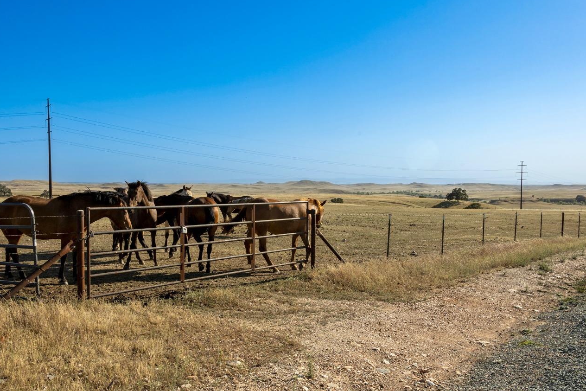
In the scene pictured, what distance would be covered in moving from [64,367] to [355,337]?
359 cm

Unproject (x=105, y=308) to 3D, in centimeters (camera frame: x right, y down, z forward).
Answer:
(-283, 170, 627)

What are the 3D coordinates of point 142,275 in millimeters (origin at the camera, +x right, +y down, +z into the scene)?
(-3377, 1806, 9394)

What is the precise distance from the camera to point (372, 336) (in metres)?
5.98

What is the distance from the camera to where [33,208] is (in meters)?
8.83

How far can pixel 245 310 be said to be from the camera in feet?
22.8

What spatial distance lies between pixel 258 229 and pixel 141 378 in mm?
6694

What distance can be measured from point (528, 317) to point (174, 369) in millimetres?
6365

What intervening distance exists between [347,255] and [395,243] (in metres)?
4.27

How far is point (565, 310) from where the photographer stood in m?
7.92

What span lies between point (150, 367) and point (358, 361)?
238cm

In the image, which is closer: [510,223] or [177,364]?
[177,364]

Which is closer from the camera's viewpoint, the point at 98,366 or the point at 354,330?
the point at 98,366

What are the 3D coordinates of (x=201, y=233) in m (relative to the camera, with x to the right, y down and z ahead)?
(-2.35, 0.97, 10.83)

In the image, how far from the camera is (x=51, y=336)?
196 inches

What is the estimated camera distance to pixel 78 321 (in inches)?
213

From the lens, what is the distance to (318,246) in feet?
49.8

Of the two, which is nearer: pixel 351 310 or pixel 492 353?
pixel 492 353

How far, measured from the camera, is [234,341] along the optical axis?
5.34 meters

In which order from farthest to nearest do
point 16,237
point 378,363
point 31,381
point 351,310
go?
point 16,237 → point 351,310 → point 378,363 → point 31,381

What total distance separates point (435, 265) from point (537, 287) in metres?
2.27

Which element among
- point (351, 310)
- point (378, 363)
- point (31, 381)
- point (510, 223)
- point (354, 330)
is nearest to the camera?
point (31, 381)

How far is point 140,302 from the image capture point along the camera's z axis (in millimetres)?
6931
